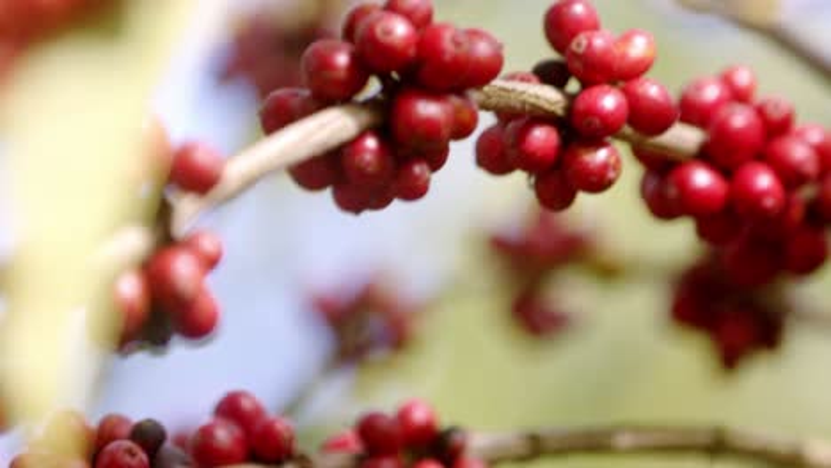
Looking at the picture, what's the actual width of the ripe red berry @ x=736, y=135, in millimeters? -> Roughly 13 millimeters.
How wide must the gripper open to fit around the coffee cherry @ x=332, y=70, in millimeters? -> 13 millimeters wide.
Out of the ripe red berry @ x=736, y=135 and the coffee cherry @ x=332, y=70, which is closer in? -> I'd say the coffee cherry.
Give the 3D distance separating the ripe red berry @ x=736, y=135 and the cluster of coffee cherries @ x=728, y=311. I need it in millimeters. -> Roughly 161 millimeters.
